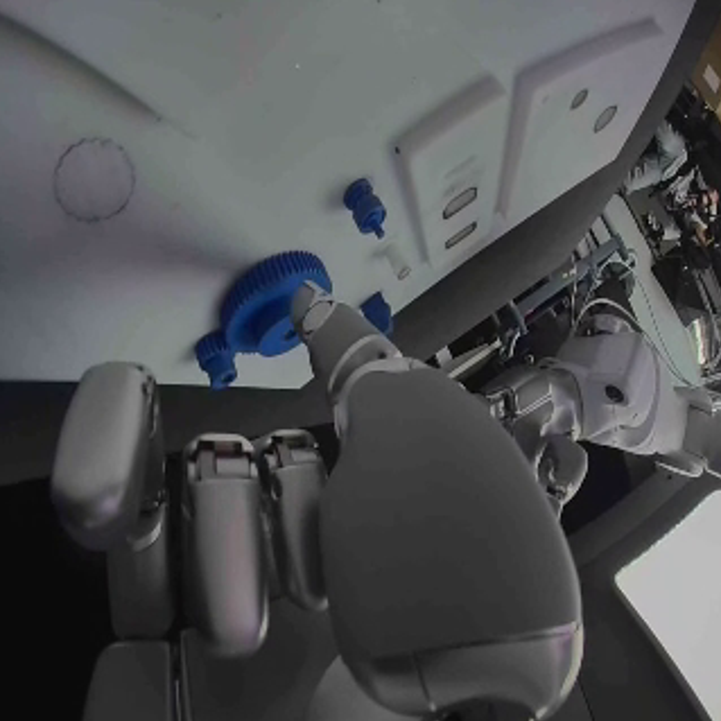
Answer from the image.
- In the actual world, the blue gear at (x=265, y=303) is how far from point (x=525, y=258)?
(a) 657 millimetres
(b) 1890 millimetres
(c) 387 millimetres
(d) 1114 millimetres
- c
- Camera distance of point (x=299, y=371)?
(a) 271 millimetres
(b) 160 millimetres
(c) 461 millimetres
- a
- does point (x=525, y=258) sit closer to the lens than the blue gear at (x=265, y=303) does
(a) Yes
(b) No
- b
- Compare the depth of point (x=514, y=283) and point (x=563, y=240). Which is farther?
(a) point (x=514, y=283)
(b) point (x=563, y=240)
- a
- Okay, how far behind point (x=245, y=159) does point (x=570, y=181) sit?
(a) 135 millimetres
(b) 246 millimetres
- a
- Could you estimate how far point (x=177, y=200) is from the camera?
(a) 81 millimetres
(b) 157 millimetres
- a
- Work out how far point (x=245, y=159) is from point (x=514, y=283).
(a) 261 millimetres
(b) 497 millimetres
- b
- Determine the distance from point (x=570, y=181) to point (x=299, y=371).
(a) 280 millimetres
(b) 2787 millimetres
(c) 602 millimetres
(d) 1295 millimetres
- a
